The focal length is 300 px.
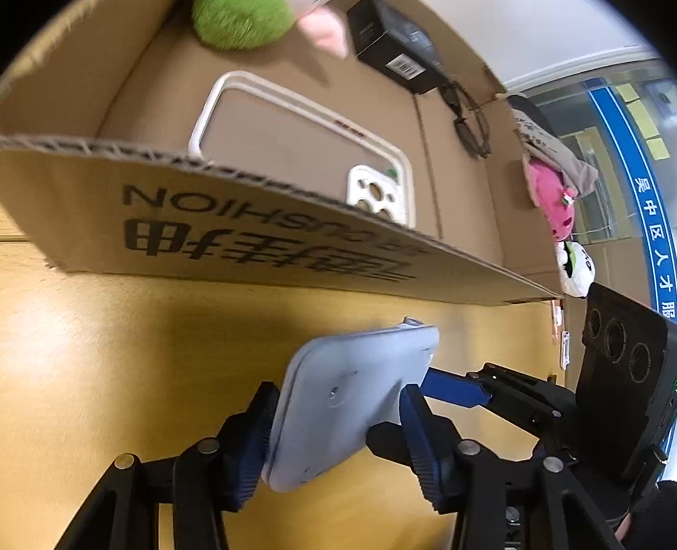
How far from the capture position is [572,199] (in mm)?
473

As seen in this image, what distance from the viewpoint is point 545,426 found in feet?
0.408

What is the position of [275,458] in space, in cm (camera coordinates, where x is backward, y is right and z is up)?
(-8.4, -2.2, -6.1)

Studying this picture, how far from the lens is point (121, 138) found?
0.335 ft

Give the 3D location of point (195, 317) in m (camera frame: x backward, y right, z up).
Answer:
(-0.121, -0.064, -0.018)

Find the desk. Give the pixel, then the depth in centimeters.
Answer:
(97, 363), 8.9 centimeters

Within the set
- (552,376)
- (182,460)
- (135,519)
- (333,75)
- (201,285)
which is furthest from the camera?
(552,376)

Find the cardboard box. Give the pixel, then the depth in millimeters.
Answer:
(241, 232), 77 millimeters

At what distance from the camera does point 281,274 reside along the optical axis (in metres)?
0.127

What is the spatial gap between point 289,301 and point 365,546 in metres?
0.192

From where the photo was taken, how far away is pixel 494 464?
0.061 m

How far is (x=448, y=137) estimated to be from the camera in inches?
12.35

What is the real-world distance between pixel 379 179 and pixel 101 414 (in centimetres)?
21.4

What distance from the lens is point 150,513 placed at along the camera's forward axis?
48 mm

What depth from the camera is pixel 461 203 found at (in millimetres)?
295

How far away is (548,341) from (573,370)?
0.329 metres

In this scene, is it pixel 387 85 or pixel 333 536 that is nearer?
pixel 333 536

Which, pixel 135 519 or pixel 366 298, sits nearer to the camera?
pixel 135 519

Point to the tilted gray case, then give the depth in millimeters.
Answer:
(353, 396), 104 millimeters

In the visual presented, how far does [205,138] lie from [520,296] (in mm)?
268
